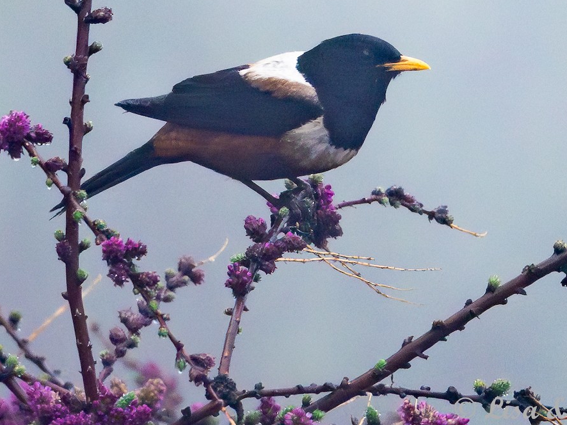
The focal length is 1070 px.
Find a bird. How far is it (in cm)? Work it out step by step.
Pixel: (269, 114)
Edge pixels: (54, 208), (429, 68)
Size in pixels = √((429 - 54)² + (208 - 68)²) = 400 px
Real size ≈ 27.3 cm
Depth = focal length · real size / size in pixels = 1070 · 27.3 / 400 = 73.0 cm
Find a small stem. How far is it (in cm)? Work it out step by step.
Pixel: (231, 335)
Edge pixels: (222, 373), (241, 296)
Size in pixels = √((241 - 222)² + (373 - 296)²) = 79 px
Real size ≈ 4.2 cm
Depth = focal length · real size / size in pixels = 1070 · 4.2 / 79 = 56.9 cm
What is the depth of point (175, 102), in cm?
70.9
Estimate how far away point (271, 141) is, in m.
0.72
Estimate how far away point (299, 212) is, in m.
0.69
